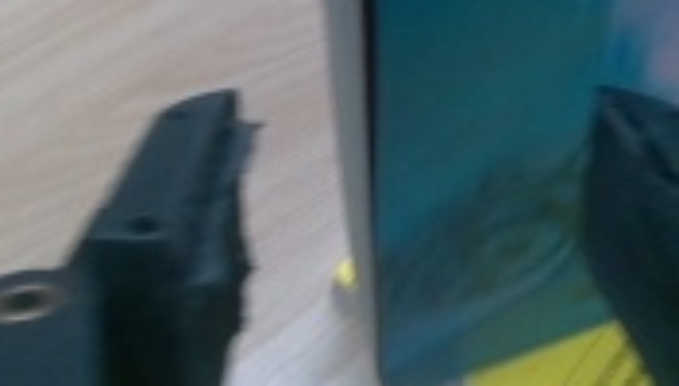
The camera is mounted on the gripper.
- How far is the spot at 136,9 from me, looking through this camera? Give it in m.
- About 0.325 m.
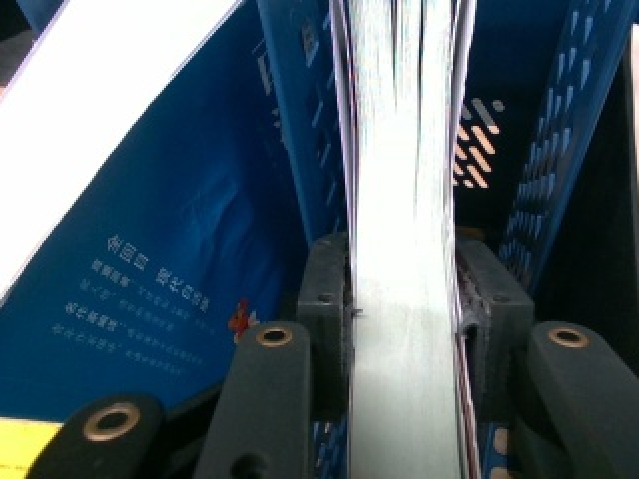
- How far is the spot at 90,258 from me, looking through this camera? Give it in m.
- About 0.114 m.
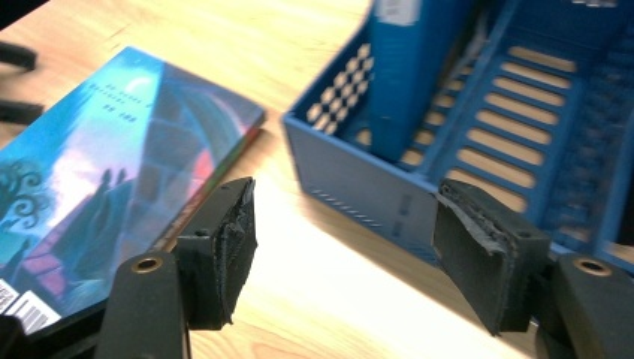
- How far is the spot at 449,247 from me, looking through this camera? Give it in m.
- About 0.096 m.
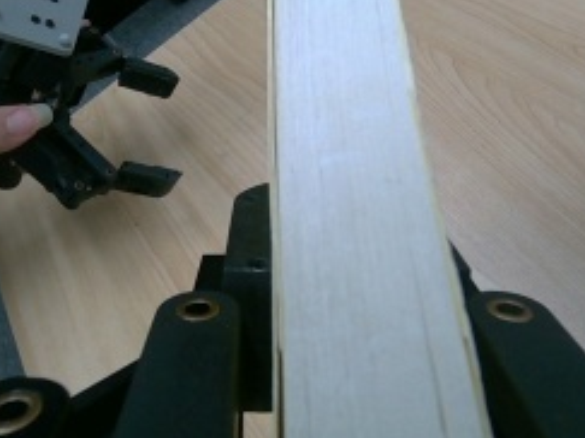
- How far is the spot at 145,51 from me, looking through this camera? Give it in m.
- About 1.502 m.
